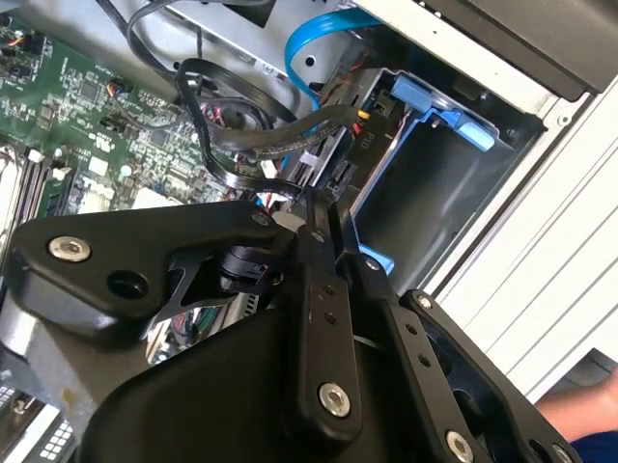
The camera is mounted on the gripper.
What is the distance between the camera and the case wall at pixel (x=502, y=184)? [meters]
0.158m

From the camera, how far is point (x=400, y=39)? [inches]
6.1in

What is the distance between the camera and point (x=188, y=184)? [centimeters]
31.2cm

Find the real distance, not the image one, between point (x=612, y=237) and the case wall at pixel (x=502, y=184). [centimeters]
27.6cm

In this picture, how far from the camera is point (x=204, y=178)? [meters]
0.309m

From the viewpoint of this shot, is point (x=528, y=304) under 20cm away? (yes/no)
no

